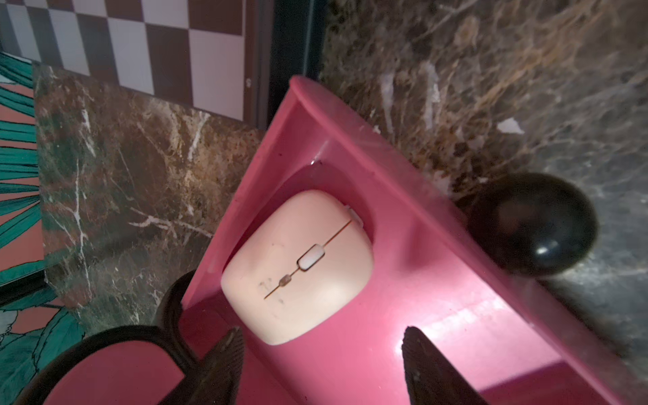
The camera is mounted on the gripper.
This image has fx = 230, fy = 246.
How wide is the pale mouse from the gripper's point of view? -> 5.5 centimetres
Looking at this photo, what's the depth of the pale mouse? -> 11.0 centimetres
